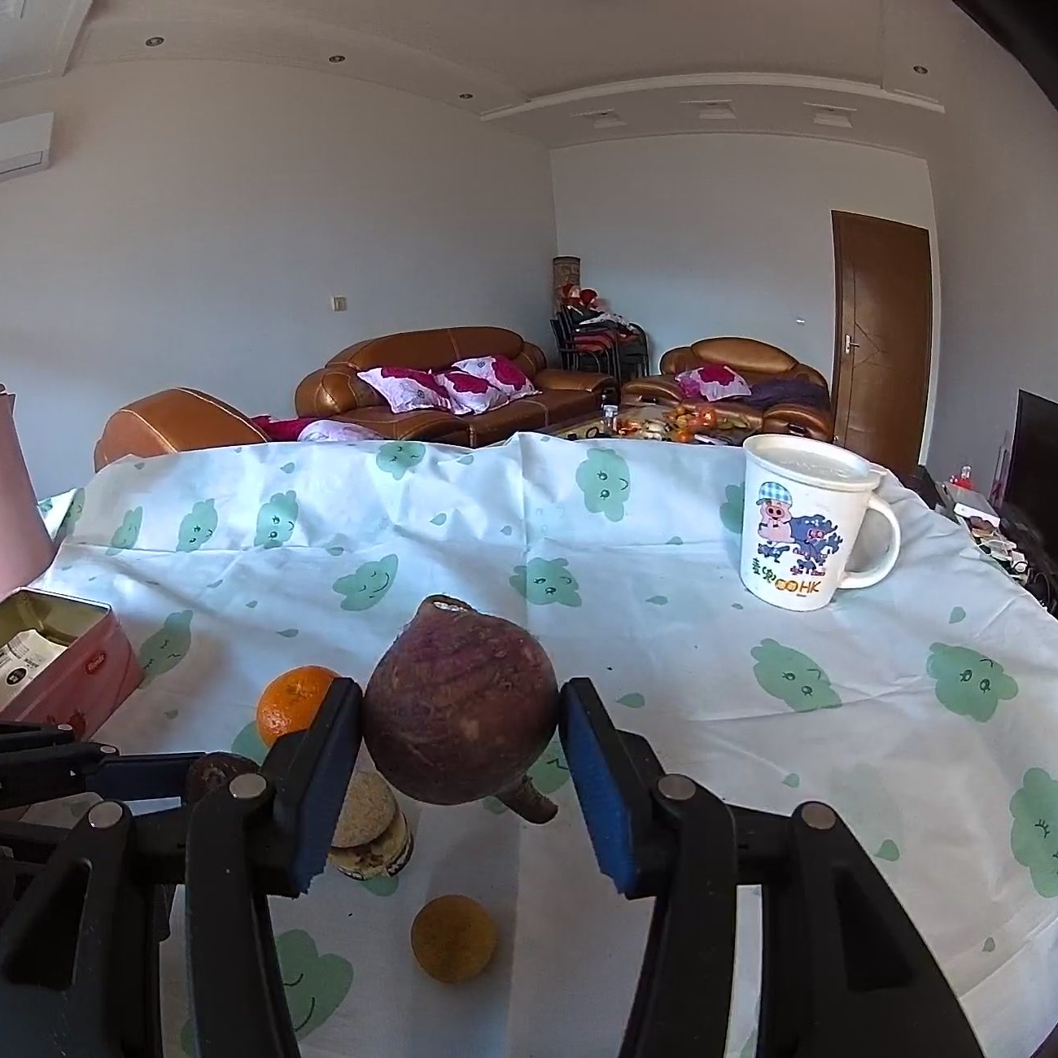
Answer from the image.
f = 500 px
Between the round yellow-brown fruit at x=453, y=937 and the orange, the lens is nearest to the round yellow-brown fruit.
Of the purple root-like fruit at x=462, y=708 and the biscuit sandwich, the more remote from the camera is the biscuit sandwich.
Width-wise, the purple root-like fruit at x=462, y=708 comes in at 4.4 cm.
